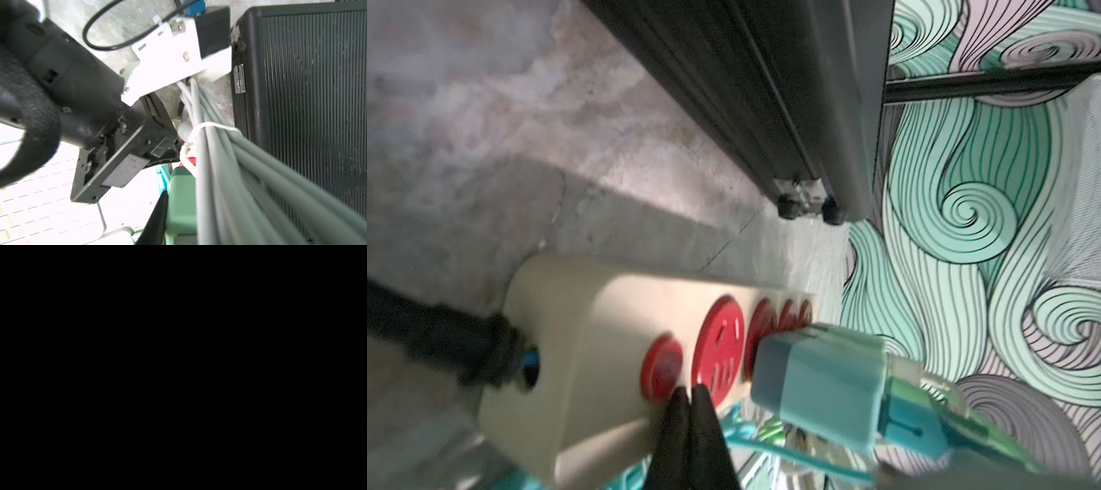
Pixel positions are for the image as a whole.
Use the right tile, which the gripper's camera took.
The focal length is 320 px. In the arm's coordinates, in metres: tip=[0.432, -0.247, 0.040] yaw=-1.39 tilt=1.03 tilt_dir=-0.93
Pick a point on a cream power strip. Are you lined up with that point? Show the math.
Cream power strip: at (593, 326)
Spot straight below the gripper: (611, 360)
Offset right in the picture ≈ -0.032 m
Offset up in the picture ≈ 0.029 m
Picture right, in the arm's axes = (cos(yaw), sin(yaw)) = (cos(-1.39), sin(-1.39)) = (0.180, -0.984)
Picture up, in the arm's axes = (-sin(yaw), cos(yaw)) = (0.984, 0.180)
Move = offset right * picture right + offset up * picture up = -0.032 * (0.180, -0.984) + 0.029 * (0.984, 0.180) = (0.023, 0.037) m
New position = tip + move = (0.432, -0.247) + (0.023, 0.037) = (0.455, -0.210) m
Distance to move = sqrt(0.023^2 + 0.037^2) = 0.044 m
Lined up (within 0.02 m)? 0.044 >= 0.02, so no
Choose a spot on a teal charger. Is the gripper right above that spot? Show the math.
Teal charger: at (819, 376)
Spot straight below the gripper: (611, 360)
Offset right in the picture ≈ 0.049 m
Offset up in the picture ≈ -0.011 m
Picture right, in the arm's axes = (cos(yaw), sin(yaw)) = (cos(-1.39), sin(-1.39)) = (0.180, -0.984)
Picture up, in the arm's axes = (-sin(yaw), cos(yaw)) = (0.984, 0.180)
Move = offset right * picture right + offset up * picture up = 0.049 * (0.180, -0.984) + (-0.011) * (0.984, 0.180) = (-0.002, -0.050) m
New position = tip + move = (0.432, -0.247) + (-0.002, -0.050) = (0.430, -0.297) m
Distance to move = sqrt((-0.002)^2 + (-0.050)^2) = 0.050 m
Lined up (within 0.02 m)? 0.050 >= 0.02, so no
